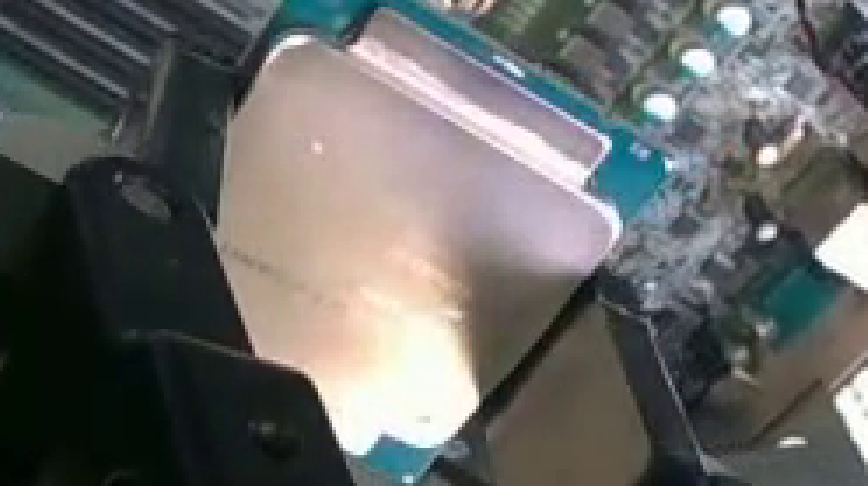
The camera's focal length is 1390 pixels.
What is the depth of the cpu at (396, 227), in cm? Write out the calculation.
True size ≈ 4.2 cm
Endpoints: (232, 114), (547, 330)
Apparent size = sqrt((547 - 232)^2 + (330 - 114)^2) = 382 px
Depth = focal length * true size / apparent size = 1390 * 4.2 / 382 = 15.3 cm
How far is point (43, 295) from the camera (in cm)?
10.3
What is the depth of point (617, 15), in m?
0.317
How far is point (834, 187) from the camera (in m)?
0.331
